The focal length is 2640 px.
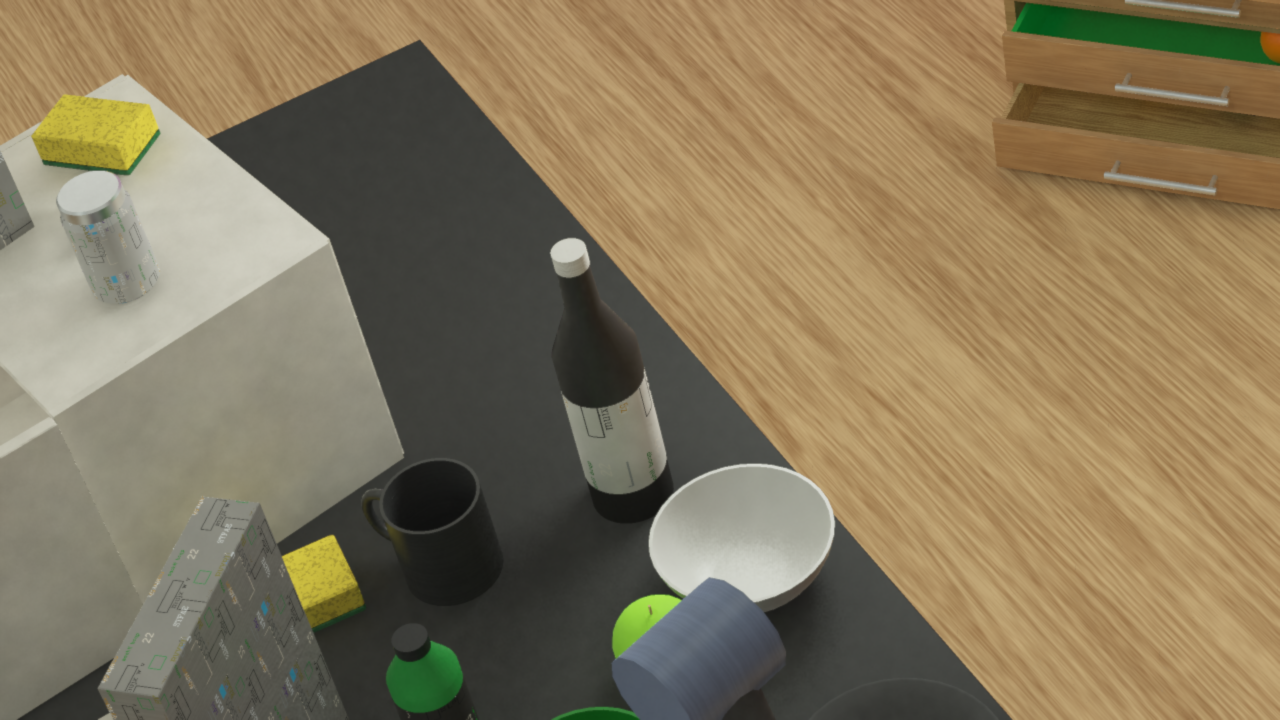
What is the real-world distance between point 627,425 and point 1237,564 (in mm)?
1259

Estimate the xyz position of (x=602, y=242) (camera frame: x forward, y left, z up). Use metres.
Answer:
(3.954, 0.056, 0.176)

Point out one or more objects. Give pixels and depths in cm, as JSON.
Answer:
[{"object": "mug", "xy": [446, 551], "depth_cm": 231.0}, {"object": "bottle", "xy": [607, 397], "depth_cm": 228.1}]

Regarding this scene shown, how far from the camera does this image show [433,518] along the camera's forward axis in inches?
94.62

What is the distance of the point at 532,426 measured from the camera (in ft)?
8.215

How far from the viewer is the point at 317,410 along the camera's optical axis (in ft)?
7.891

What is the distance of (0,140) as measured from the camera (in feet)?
14.498

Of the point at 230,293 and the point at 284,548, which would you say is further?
the point at 284,548

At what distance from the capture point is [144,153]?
2456 mm

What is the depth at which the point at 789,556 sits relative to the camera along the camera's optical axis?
2.321m

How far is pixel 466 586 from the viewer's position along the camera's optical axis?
2.346 metres

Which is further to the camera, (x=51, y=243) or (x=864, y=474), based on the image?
(x=864, y=474)

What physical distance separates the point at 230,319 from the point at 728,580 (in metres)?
0.490

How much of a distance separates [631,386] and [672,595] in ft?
0.624

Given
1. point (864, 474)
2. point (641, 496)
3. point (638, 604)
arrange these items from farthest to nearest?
point (864, 474), point (641, 496), point (638, 604)

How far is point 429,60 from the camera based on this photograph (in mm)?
2953

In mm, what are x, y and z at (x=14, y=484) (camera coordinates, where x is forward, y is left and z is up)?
(2217, 525, -105)

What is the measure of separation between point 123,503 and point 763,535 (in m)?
0.564
